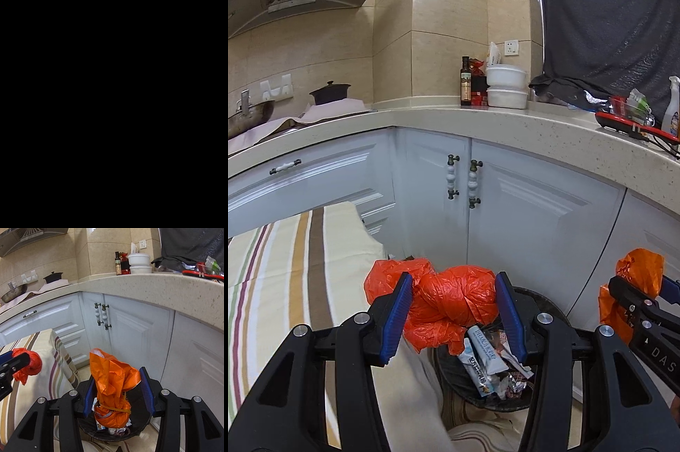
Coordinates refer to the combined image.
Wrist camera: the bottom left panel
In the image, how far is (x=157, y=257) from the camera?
0.691m

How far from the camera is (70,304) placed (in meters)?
0.772

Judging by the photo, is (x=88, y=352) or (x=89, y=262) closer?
(x=89, y=262)

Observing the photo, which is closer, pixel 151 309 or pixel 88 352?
pixel 151 309

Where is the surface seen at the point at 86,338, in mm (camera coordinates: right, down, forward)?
(-223, -11, 968)

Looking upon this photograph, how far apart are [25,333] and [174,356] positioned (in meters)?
0.918

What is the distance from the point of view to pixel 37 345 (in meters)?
0.367

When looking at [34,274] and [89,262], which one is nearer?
[89,262]

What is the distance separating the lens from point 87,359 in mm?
1066

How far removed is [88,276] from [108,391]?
994 mm

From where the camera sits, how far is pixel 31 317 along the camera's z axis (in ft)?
2.134

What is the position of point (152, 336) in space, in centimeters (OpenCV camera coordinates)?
(10.7, -1.0, 28.4)

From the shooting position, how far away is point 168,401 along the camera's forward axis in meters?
0.061

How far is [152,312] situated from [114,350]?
357 millimetres

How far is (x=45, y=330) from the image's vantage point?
0.494 metres

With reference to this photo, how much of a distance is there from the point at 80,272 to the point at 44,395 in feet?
3.964

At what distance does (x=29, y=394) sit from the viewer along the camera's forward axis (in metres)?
0.180
